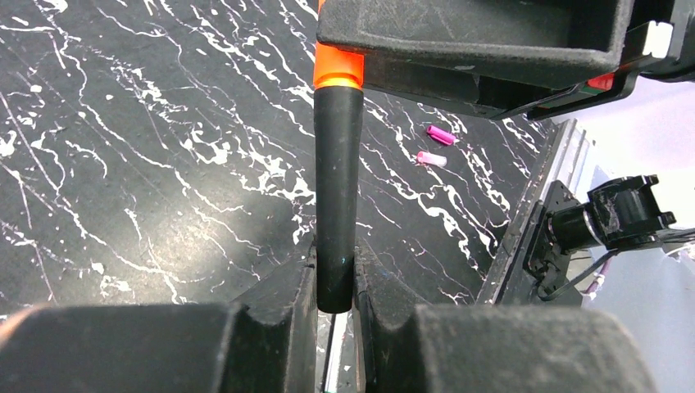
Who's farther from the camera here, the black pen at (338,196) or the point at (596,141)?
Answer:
The point at (596,141)
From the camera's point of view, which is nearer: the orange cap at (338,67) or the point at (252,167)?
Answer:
The orange cap at (338,67)
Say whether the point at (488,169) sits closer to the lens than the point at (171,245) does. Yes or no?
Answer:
No
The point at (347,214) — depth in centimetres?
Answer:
Approx. 11.6 cm
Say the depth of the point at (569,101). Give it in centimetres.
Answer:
Approx. 12.0 cm
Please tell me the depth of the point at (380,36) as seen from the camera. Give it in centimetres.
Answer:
Approx. 9.9 cm
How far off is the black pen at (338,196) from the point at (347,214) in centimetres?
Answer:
Approx. 0.7 cm
